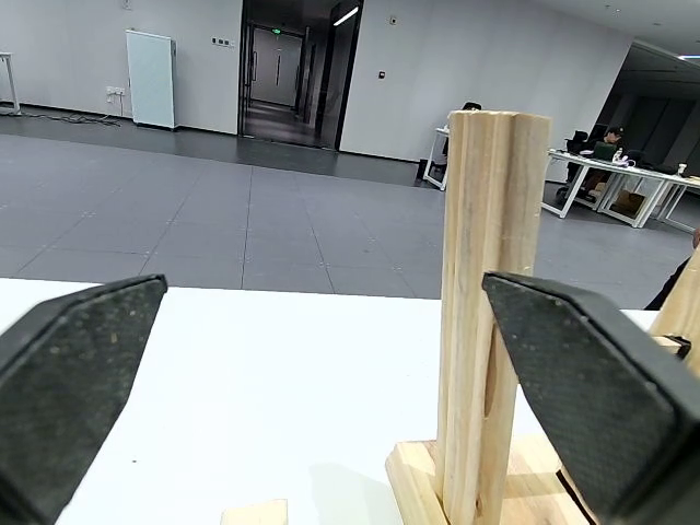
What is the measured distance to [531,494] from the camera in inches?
8.98

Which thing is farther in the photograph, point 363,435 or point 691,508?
point 363,435

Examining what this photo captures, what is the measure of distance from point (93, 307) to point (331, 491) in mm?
215

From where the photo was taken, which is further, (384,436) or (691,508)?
(384,436)

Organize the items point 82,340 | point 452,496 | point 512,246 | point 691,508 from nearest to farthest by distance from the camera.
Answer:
point 691,508, point 82,340, point 512,246, point 452,496

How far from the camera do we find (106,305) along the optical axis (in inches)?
2.78

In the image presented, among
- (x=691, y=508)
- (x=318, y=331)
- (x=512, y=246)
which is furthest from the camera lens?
(x=318, y=331)

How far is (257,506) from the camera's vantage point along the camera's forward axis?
209mm

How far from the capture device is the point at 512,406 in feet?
0.500

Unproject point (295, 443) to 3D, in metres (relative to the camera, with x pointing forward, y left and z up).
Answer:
(0.252, 0.039, -0.127)

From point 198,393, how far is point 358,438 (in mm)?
138

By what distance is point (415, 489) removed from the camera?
20.6 centimetres

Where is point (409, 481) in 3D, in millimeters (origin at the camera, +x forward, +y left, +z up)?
(210, -40, -130)

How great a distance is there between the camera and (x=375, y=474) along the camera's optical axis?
0.241 m

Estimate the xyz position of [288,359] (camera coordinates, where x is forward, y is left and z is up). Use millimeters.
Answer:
(332, 59, -83)

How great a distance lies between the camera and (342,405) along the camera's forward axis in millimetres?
293

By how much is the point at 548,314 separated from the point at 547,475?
0.248 meters

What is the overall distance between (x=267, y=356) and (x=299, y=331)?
0.173ft

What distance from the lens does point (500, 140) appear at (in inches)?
4.73

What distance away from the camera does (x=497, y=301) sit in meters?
0.089

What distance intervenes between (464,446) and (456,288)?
81 millimetres

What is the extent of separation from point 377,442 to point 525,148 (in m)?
0.234

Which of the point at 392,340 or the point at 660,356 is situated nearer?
the point at 660,356
